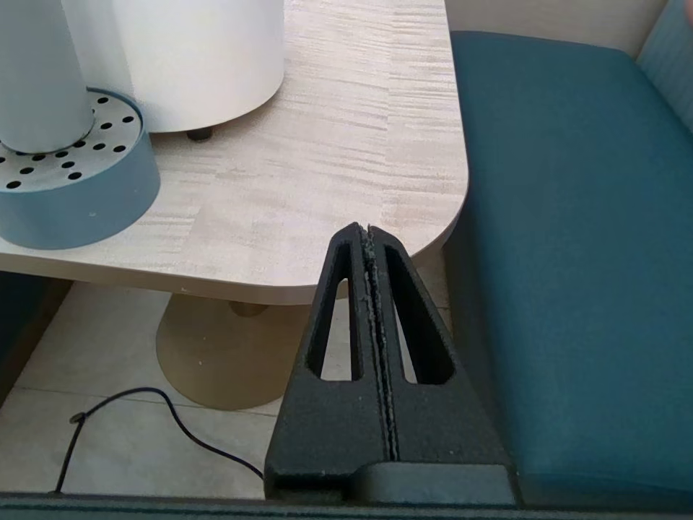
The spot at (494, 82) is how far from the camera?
1.097 metres

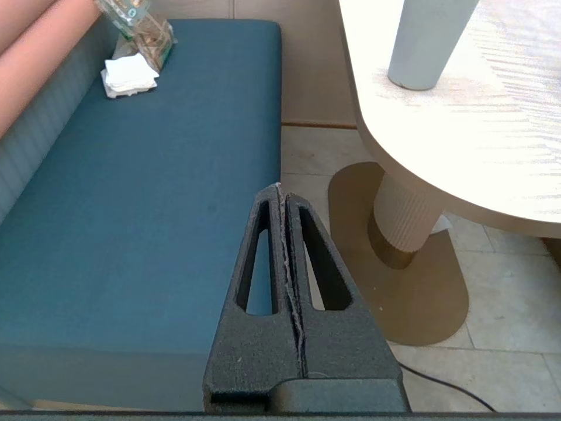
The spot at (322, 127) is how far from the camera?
1.606 metres

